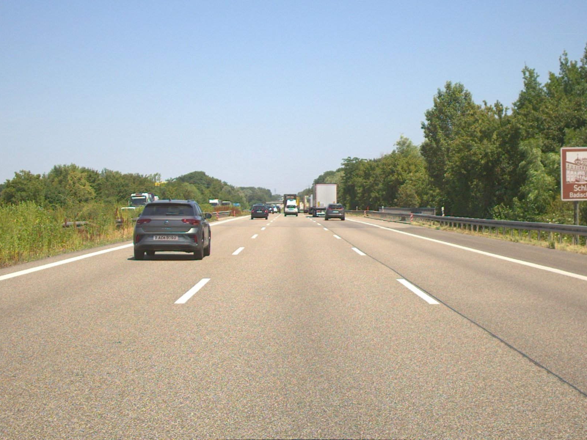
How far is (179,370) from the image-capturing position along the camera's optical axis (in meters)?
11.0

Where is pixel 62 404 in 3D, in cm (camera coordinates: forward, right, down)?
(931, -171, 135)

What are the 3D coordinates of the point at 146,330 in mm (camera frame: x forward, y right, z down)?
(14588, -1707, 1269)

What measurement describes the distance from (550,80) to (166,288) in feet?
198

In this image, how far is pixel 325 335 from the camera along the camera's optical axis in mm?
14147

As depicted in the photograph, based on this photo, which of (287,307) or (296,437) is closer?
(296,437)

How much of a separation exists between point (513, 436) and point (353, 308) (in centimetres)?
929

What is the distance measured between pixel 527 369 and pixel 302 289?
1018 centimetres

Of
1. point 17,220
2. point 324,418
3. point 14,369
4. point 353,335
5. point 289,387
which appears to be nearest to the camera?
point 324,418

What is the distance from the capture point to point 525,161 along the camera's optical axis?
244 feet

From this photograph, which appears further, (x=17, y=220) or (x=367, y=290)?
(x=17, y=220)

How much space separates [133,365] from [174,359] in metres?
0.52

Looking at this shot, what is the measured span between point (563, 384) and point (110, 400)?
375 centimetres

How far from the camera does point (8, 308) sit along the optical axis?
57.2 ft

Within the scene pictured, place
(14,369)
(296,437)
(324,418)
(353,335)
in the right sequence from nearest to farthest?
(296,437) < (324,418) < (14,369) < (353,335)

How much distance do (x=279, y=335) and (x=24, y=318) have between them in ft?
12.6

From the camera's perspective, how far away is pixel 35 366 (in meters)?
11.5

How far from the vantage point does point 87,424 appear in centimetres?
850

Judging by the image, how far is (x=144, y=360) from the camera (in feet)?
38.8

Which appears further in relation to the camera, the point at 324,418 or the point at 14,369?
the point at 14,369

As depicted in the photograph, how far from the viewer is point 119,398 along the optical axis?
381 inches

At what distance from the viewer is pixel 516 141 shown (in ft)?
242

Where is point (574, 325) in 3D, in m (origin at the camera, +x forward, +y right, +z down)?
(15.52, 3.48, 1.29)
